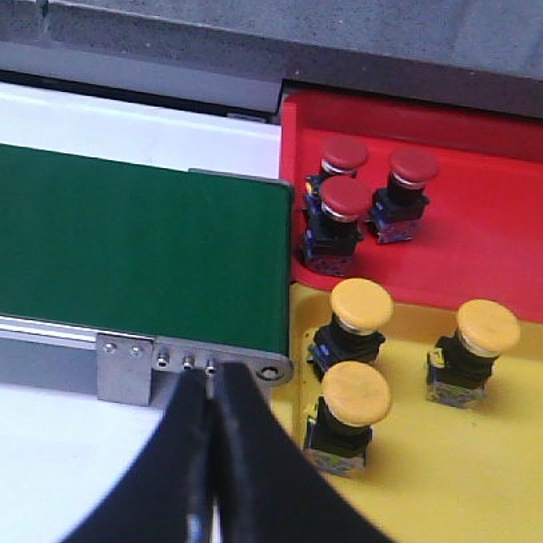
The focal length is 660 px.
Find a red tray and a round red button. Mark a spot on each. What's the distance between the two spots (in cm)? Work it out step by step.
Red tray: pixel (531, 220), depth ≈ 57.7 cm
Round red button: pixel (344, 196), depth ≈ 46.0 cm
Difference in the image plane ≈ 18.7 cm
Depth difference = 57.7 - 46.0 = 11.7 cm
Straight-line distance = √(difference in the image plane² + depth difference²) = √(18.7² + 11.7²) = 22.1 cm
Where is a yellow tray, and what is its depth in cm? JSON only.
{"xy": [523, 483], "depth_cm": 40.3}
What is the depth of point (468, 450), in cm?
41.5
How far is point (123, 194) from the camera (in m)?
0.452
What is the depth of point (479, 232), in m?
0.559
